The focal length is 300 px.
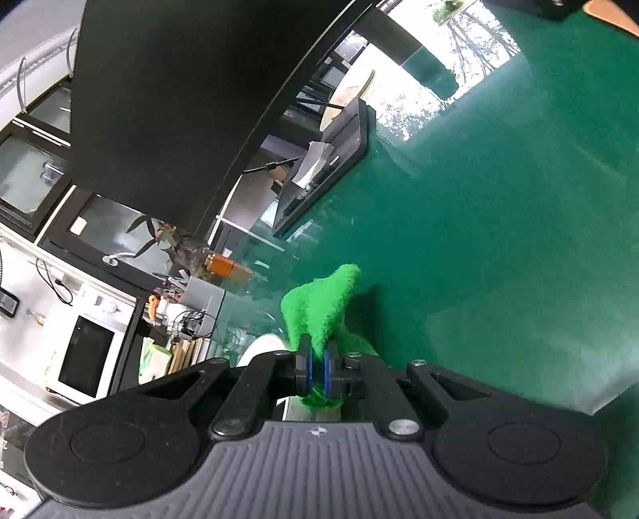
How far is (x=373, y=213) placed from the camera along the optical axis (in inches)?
10.38

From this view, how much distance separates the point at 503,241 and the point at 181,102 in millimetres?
393

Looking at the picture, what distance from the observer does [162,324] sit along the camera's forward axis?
27.14 inches

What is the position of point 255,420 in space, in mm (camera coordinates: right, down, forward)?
(-14, 33, 59)

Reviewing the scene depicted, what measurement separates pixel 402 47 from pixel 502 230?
0.514 m

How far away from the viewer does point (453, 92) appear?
0.224 meters

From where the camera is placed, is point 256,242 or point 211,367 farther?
point 256,242

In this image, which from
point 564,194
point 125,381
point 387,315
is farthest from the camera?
point 125,381

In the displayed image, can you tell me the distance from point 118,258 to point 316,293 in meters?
1.258

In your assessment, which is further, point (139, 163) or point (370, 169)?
point (139, 163)

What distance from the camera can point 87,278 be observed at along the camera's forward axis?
3.294 feet

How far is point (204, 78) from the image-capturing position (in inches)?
11.54

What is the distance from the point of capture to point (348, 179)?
1.123 ft

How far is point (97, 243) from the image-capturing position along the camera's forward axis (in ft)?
3.541

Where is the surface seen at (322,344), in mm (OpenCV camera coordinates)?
(2, 33, 132)

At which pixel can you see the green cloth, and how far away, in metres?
(321, 307), 0.157 metres

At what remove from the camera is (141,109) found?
32.2 cm

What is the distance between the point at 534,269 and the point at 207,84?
0.382 metres
